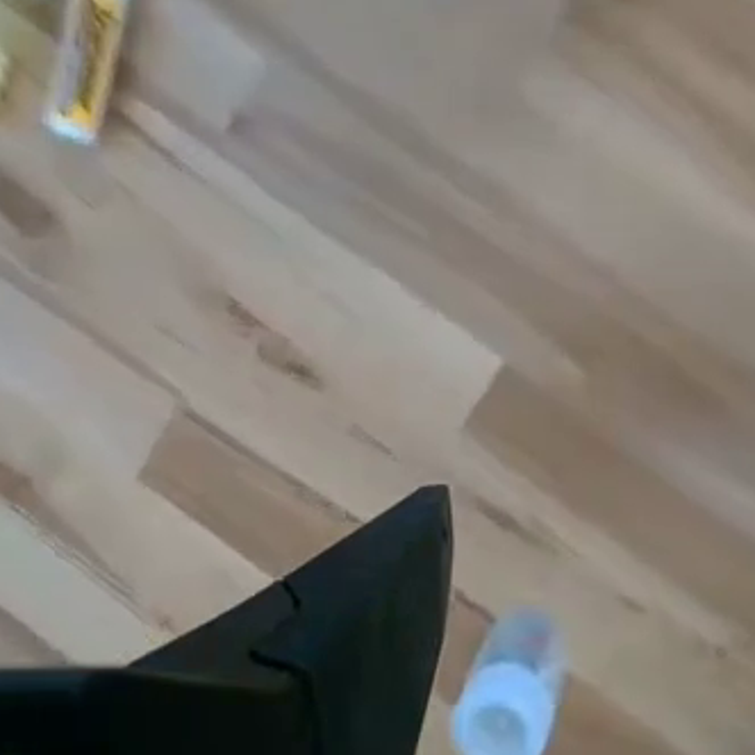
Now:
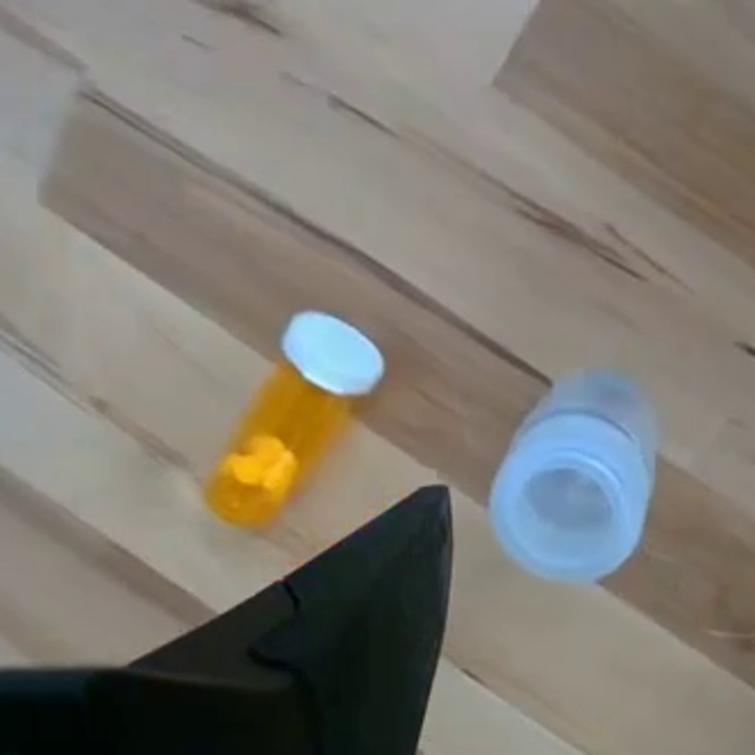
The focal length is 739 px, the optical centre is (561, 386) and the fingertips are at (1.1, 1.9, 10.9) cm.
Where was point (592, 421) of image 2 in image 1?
[516, 668]
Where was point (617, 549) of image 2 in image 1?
out of view
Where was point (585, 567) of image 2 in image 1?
out of view
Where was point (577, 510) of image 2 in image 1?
[505, 734]
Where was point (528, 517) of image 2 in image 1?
[475, 735]
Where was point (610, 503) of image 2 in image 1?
[525, 729]
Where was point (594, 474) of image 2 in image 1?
[515, 712]
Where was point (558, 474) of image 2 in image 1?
[493, 710]
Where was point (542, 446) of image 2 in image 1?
[484, 689]
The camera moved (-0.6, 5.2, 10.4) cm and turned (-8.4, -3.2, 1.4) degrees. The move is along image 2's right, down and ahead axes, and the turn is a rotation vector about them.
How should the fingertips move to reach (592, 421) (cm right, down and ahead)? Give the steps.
Match in image 1: (516, 668)
Lens distortion: small
With the camera's turn undone = (516, 668) rotated by (8.4, 3.2, -1.4) degrees = (564, 550)
Shift in y = 550 - 421 = 129 px
Pixels from centre = 550 - 386 = 164 px
Depth = (focal length * move down - pixels from centre * move ahead) / shift = (739 * 5.2 - 164 * 10.4) / 129 = (3842.8 - 1705.6) / 129 = 2137.2 / 129 = 16.6 cm
Right of the camera = (x - centre x) * depth / focal length = (592 - 561) * 16.6 / 739 = 0.7 cm
Down from the camera = (y - centre y) * depth / focal length = (421 - 386) * 16.6 / 739 = 0.8 cm
Offset = (right, down, depth) - fingertips = (0.7, 0.8, 16.6) - (1.1, 1.9, 10.9) = (-0.4, -1.1, 5.7) cm
If I closed now, would that point be between the fingertips? no
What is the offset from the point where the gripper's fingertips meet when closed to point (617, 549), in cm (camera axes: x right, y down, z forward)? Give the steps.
Match in image 1: out of view, so can't triangulate
Depth ~ 15.2 cm
Right of the camera = (x - centre x) * depth / focal length = (617 - 561) * 15.2 / 739 = 1.2 cm
Down from the camera = (y - centre y) * depth / focal length = (549 - 386) * 15.2 / 739 = 3.4 cm
Offset = (right, down, depth) - fingertips = (1.2, 3.4, 15.2) - (1.1, 1.9, 10.9) = (0.1, 1.5, 4.3) cm
If I closed now, would that point be between the fingertips? no
